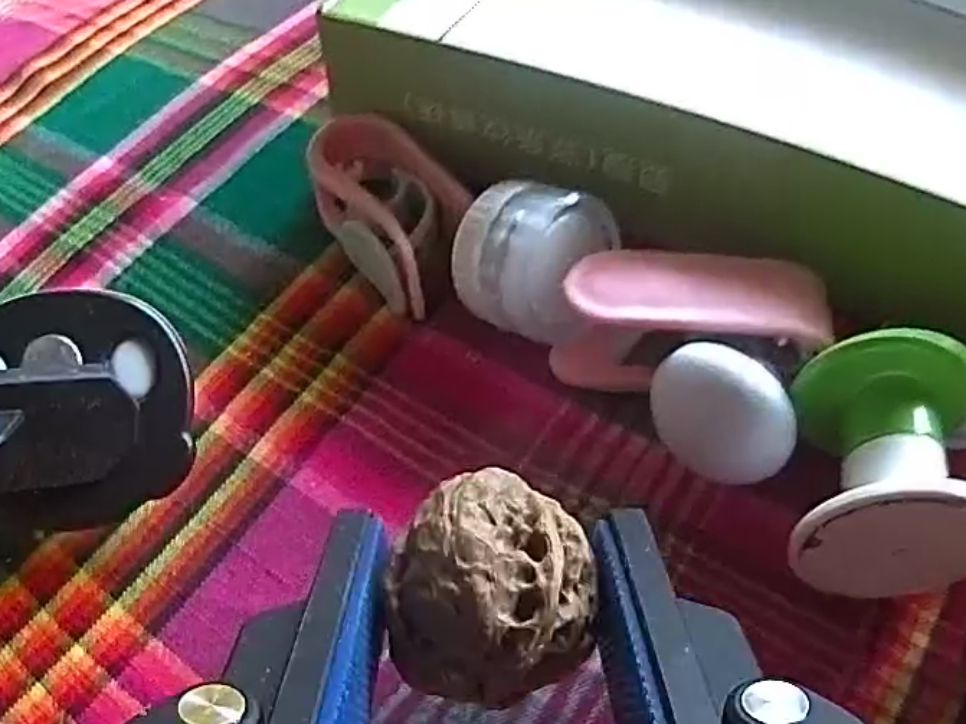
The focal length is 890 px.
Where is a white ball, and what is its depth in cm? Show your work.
Position in the image: (726, 415)
Edges: (666, 356), (780, 470)
Size in pixels = sqrt((780 - 666)^2 + (470 - 356)^2) = 161 px
Physical size: about 2.6 cm
Distance from the camera = focal length * physical size / size in pixels = 890 * 2.6 / 161 = 14.4 cm
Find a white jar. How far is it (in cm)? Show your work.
Position in the image: (539, 256)
Edges: (497, 327), (558, 187)
Size in pixels = sqrt((558 - 497)^2 + (327 - 187)^2) = 153 px
Physical size: about 2.6 cm
Distance from the camera = focal length * physical size / size in pixels = 890 * 2.6 / 153 = 15.1 cm
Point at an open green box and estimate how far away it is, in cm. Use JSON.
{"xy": [776, 199], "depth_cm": 15.5}
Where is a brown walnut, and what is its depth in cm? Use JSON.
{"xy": [491, 587], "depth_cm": 9.9}
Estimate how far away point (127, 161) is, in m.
0.21
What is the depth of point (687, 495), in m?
0.14
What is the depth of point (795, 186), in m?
0.15
